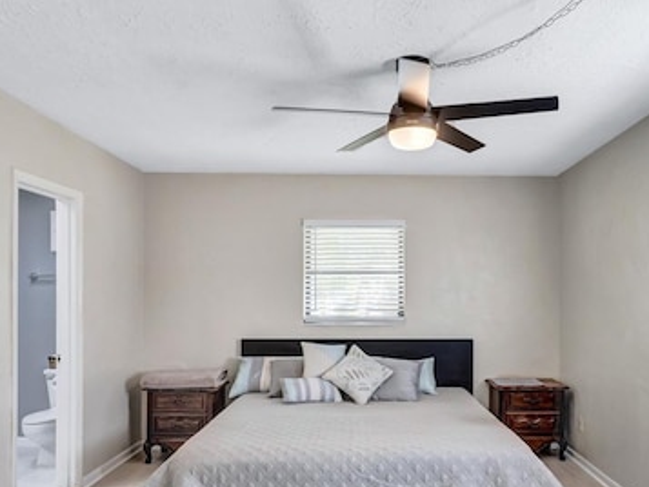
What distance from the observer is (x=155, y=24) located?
7.48 ft

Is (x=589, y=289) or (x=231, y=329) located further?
(x=231, y=329)

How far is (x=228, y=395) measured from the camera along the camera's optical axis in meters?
4.47

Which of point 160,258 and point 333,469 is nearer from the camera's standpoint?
point 333,469

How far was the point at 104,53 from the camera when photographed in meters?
2.57

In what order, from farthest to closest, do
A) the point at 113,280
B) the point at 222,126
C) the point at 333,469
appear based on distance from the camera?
the point at 113,280 → the point at 222,126 → the point at 333,469

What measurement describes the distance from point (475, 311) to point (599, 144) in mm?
1758

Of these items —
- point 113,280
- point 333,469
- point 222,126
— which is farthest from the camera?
point 113,280

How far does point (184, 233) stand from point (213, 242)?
283 mm

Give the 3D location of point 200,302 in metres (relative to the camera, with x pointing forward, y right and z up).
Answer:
(4.75, -1.12, -0.57)

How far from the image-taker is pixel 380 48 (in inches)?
92.7

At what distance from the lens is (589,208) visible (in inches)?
154

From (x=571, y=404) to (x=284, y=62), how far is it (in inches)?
142

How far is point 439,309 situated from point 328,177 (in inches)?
63.7

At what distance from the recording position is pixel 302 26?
2216 millimetres

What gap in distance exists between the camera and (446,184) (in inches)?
184

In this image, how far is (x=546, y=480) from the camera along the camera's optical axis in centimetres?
234

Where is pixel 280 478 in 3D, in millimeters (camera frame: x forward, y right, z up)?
(2482, -219, -1217)

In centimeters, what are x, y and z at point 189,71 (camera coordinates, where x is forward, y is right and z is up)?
(271, -65, 84)

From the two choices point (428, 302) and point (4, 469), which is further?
point (428, 302)

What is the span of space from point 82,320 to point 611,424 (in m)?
3.93

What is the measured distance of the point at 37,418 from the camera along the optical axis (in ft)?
13.4

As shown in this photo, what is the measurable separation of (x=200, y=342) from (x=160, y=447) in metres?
0.97
